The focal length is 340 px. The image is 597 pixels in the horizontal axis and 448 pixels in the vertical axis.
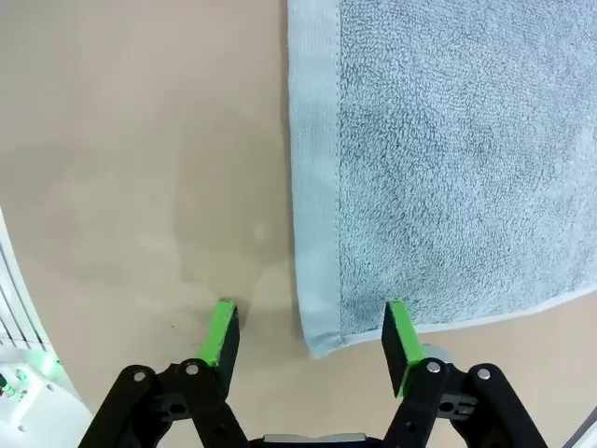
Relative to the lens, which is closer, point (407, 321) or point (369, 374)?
point (407, 321)

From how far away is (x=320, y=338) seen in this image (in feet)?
0.530

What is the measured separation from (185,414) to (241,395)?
9.1 centimetres

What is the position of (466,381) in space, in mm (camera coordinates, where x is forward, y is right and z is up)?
(92, 53, -48)

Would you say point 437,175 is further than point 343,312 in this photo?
No

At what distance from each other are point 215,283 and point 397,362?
0.083m

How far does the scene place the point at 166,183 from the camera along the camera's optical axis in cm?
12.3

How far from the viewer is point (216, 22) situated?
0.101 meters

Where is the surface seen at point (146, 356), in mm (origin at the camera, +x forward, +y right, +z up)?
(158, -81, -65)

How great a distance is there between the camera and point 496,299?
166mm

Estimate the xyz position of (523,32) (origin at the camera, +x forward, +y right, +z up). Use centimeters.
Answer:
(10.8, 10.0, 8.9)

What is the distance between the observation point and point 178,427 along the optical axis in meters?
0.186

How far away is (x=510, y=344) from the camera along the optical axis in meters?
0.186

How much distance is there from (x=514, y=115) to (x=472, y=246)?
6.6 centimetres

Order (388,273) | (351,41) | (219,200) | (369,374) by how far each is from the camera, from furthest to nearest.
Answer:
(369,374) → (388,273) → (219,200) → (351,41)

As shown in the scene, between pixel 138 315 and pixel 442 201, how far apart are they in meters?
0.150

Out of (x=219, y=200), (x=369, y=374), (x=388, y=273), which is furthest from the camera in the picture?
(x=369, y=374)

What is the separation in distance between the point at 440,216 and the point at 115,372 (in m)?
0.191

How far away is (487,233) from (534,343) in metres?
0.117

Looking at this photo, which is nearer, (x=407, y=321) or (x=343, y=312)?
(x=407, y=321)

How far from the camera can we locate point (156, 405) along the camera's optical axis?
8.7cm

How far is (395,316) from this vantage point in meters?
0.125

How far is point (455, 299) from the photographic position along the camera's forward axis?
161 millimetres
